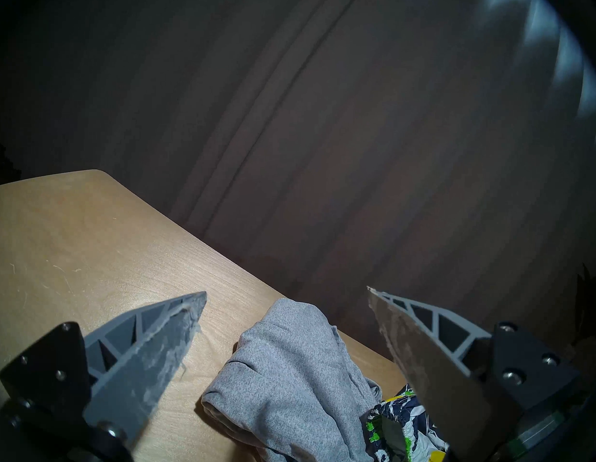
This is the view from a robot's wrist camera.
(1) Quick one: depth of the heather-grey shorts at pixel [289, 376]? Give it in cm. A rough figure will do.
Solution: 22 centimeters
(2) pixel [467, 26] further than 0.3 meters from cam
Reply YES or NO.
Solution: YES
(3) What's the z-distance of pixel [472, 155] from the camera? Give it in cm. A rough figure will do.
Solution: 78 centimeters
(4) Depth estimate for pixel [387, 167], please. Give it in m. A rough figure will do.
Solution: 0.83 meters
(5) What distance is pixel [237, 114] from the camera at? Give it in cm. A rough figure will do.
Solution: 80 centimeters
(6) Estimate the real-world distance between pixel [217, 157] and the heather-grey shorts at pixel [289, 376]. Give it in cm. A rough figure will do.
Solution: 81 centimeters
